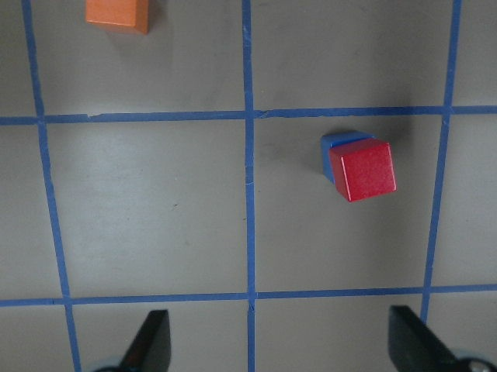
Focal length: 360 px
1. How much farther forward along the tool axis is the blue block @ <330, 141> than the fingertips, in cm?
25.0 cm ahead.
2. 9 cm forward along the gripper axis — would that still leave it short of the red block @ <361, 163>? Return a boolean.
True
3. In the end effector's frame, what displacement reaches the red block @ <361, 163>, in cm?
Go 9.4 cm right, 6.1 cm up and 19.7 cm forward.
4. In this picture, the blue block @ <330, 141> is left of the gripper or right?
Right, that's it.
